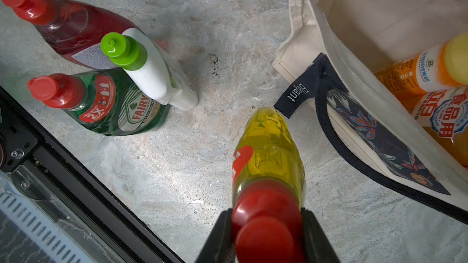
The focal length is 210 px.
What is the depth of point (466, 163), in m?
0.230
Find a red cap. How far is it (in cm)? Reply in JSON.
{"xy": [33, 5], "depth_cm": 18.8}
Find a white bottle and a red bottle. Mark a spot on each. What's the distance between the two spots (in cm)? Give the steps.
White bottle: pixel (150, 66), depth ≈ 22.9 cm
Red bottle: pixel (73, 24), depth ≈ 22.1 cm
Gap across the image ≈ 8.9 cm
Depth gap = 22.9 − 22.1 = 0.8 cm
Distance = √(gap across the image² + depth gap²) = √(8.9² + 0.8²) = 8.9 cm
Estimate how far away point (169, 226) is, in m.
0.367
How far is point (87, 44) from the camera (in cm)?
24.2
